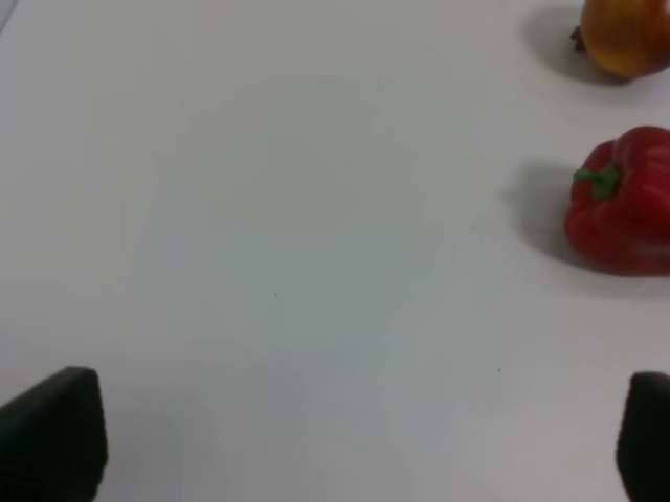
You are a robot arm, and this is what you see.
The left/right gap between the gripper fingers and the apple at (x=629, y=36) measures 0.164m to the right.
The gripper's remaining advance to be level with the apple at (x=629, y=36) is 0.285m.
Per the wrist feed, pointing the jaws at the apple at (x=629, y=36) needs a move up.
